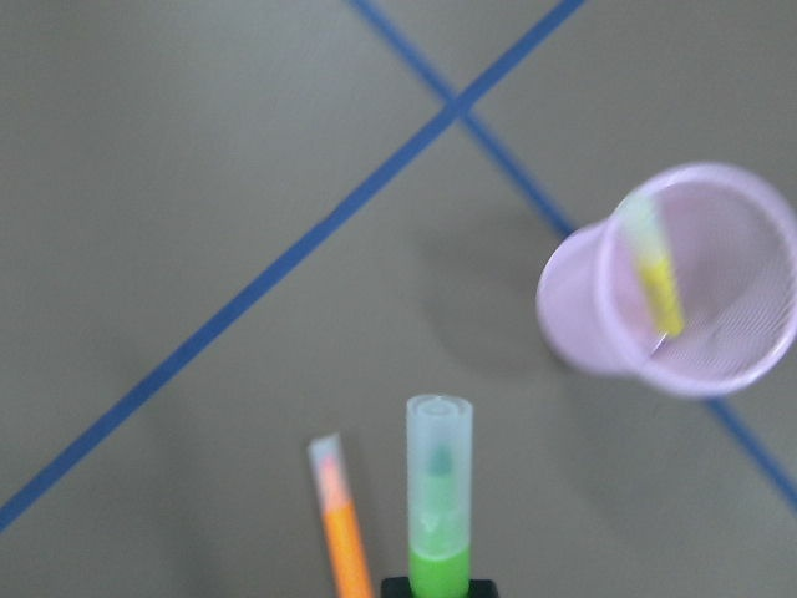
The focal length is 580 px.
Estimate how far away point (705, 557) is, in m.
0.33
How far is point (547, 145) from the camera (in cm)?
35.4
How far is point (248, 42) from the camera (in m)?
0.35
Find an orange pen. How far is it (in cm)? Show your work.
Location: (339, 516)
Opposite edges: (323, 522), (354, 515)
Size in pixels = √((354 − 323)² + (522 − 515)²) = 32 px
Actual size ≈ 1.8 cm
Depth = focal length × actual size ÷ size in pixels = 580 × 1.8 ÷ 32 = 32.6 cm
